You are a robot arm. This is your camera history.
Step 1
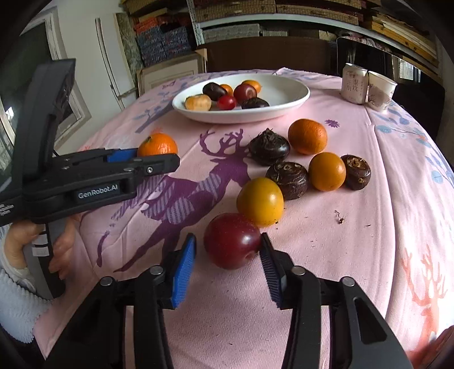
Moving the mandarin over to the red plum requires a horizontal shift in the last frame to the right.
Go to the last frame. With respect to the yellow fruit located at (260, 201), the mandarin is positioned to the left in the frame.
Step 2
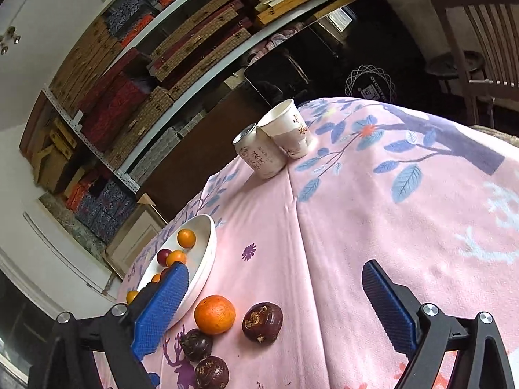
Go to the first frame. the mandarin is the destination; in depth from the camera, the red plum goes farther
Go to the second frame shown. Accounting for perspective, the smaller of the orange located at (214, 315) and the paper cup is the orange.
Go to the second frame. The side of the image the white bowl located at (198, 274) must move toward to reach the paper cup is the right.
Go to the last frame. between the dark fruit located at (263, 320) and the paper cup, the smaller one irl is the dark fruit.
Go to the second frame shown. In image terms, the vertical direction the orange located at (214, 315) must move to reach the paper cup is up.
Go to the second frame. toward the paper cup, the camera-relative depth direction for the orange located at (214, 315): farther
